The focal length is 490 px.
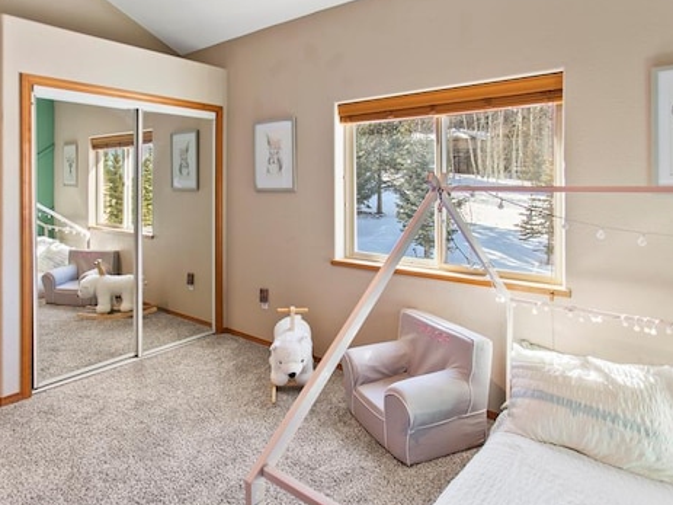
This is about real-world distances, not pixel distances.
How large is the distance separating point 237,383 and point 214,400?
307 mm

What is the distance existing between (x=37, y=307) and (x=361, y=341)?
2.23 metres

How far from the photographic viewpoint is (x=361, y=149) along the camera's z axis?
12.0 feet

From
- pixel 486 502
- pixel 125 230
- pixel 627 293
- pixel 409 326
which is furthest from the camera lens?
pixel 125 230

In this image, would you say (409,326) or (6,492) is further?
(409,326)

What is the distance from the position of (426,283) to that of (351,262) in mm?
623

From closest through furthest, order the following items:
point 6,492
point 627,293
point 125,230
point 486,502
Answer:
1. point 486,502
2. point 6,492
3. point 627,293
4. point 125,230

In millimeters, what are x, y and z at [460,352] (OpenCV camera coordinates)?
(639, 525, 2641)

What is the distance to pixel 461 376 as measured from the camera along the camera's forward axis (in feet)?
8.44

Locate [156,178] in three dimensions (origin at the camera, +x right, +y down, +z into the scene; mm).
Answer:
(-1447, -594, 3851)

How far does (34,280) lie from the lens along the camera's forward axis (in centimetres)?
309

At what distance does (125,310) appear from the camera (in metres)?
3.76

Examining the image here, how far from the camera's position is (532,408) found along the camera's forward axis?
218 cm

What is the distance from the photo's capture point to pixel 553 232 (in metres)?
2.87

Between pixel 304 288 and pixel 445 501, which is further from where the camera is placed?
pixel 304 288

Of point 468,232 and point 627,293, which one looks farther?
point 627,293

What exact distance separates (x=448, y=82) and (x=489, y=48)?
29cm

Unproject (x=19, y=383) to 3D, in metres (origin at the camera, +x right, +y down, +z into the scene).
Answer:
(-2.01, 0.83, 2.98)

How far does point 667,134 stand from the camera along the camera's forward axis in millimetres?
2364

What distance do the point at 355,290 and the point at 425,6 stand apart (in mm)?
1912

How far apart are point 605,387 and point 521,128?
152 cm

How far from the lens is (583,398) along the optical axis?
208 centimetres

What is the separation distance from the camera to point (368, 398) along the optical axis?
2726mm
